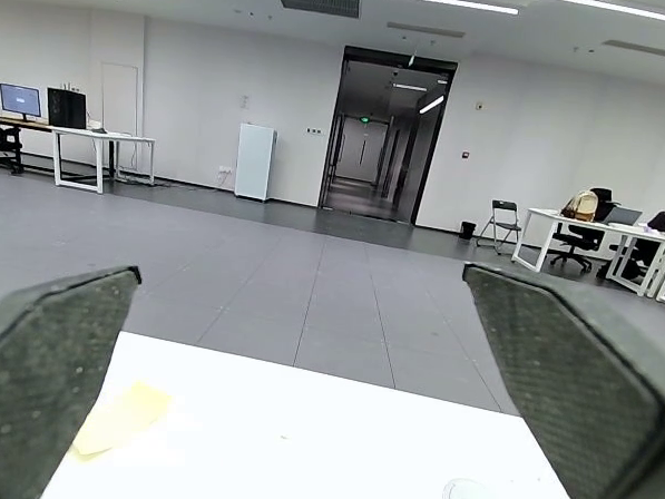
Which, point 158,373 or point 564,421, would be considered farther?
point 158,373

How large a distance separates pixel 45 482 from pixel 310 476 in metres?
0.278

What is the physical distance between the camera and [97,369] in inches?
3.03

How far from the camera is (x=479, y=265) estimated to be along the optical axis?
8.9cm

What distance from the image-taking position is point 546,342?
66 mm

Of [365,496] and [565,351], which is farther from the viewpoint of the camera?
[365,496]

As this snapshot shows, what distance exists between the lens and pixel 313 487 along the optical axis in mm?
278

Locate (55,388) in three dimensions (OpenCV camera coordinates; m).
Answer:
(-0.054, 0.027, 0.063)

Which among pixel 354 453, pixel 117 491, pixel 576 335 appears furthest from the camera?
pixel 354 453

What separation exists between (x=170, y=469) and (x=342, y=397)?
193mm

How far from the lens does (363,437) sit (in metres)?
0.342

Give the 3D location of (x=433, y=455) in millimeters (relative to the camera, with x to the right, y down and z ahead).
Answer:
(103, 209, 338)

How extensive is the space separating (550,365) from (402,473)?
0.307 m

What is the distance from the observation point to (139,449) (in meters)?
0.280

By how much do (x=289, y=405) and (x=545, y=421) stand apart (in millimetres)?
340

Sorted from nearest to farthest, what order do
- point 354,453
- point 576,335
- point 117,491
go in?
1. point 576,335
2. point 117,491
3. point 354,453

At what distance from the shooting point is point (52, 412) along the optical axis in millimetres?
62

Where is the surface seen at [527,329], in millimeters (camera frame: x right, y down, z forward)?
(41, 17, 72)

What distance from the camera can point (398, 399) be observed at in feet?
1.353

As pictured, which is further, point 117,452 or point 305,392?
point 305,392

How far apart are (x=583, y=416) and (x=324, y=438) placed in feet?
1.052

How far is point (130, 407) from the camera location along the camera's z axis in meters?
0.321

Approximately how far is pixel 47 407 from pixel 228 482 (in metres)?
0.266
